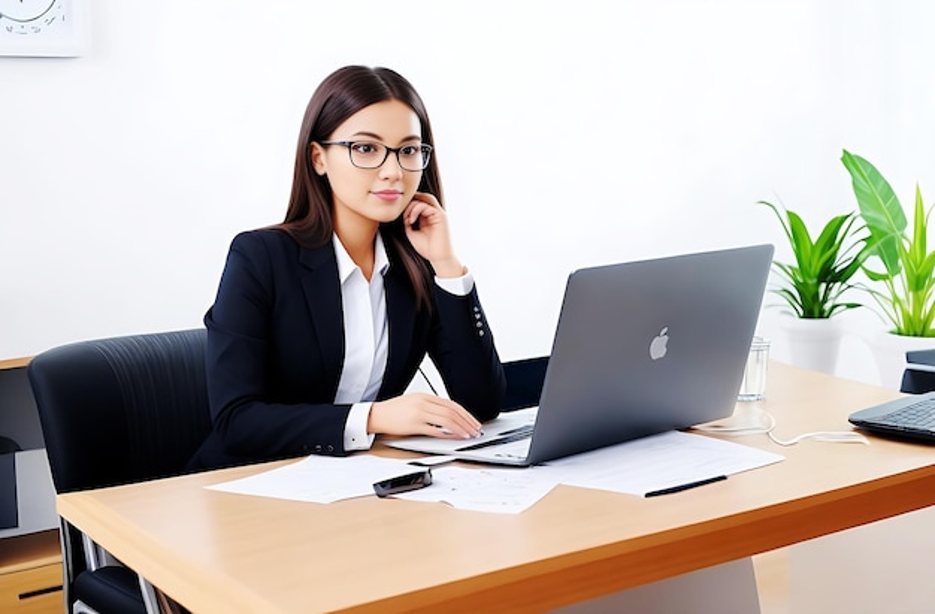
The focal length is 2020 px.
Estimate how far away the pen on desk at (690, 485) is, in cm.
233.9
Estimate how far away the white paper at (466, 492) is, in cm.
234.6
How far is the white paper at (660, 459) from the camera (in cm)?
245.3
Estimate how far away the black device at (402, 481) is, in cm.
234.9
